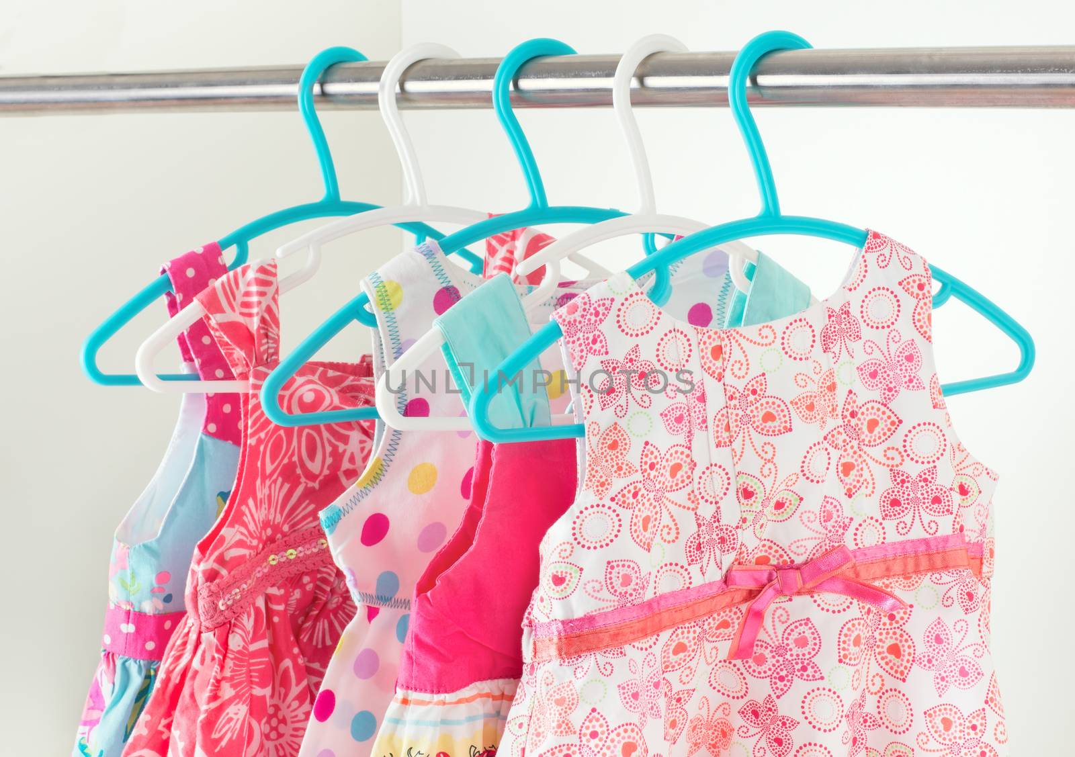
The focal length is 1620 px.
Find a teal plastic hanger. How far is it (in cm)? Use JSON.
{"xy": [752, 229], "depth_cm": 82.0}
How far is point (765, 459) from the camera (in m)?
0.82
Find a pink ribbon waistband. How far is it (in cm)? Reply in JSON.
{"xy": [756, 595], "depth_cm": 82.6}
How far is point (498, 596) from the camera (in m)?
0.82
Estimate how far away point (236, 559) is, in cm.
90.2
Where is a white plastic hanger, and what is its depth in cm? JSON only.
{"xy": [553, 260], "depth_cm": 85.1}
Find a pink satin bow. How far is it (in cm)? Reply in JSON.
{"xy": [799, 585], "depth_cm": 82.4}
